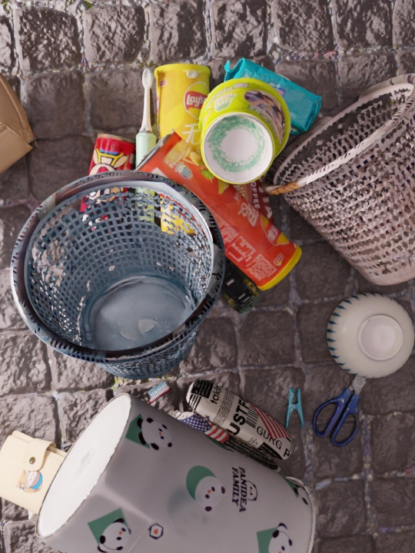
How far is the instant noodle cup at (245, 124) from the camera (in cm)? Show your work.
Edges: (244, 77), (244, 184)
Real size across the line of sight: about 12.2 cm
Size in pixels = 184 - 77 = 107 px
Focal length: about 710 px
Depth = focal length * real size / size in pixels = 710 * 12.2 / 107 = 81.0 cm
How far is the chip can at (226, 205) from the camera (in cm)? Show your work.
Edges: (152, 151), (287, 275)
Real size across the line of sight: about 21.9 cm
Size in pixels = sqrt((287 - 152)^2 + (275 - 151)^2) = 183 px
Depth = focal length * real size / size in pixels = 710 * 21.9 / 183 = 85.0 cm
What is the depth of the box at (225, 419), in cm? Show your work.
Edges: (185, 394), (290, 455)
Real size across the line of sight: about 16.1 cm
Size in pixels = sqrt((290 - 185)^2 + (455 - 394)^2) = 121 px
Depth = focal length * real size / size in pixels = 710 * 16.1 / 121 = 94.5 cm
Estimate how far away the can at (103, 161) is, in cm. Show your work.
Edges: (101, 133), (83, 211)
Real size across the line of sight: about 10.3 cm
Size in pixels = sqrt((101 - 83)^2 + (211 - 133)^2) = 80 px
Depth = focal length * real size / size in pixels = 710 * 10.3 / 80 = 91.4 cm
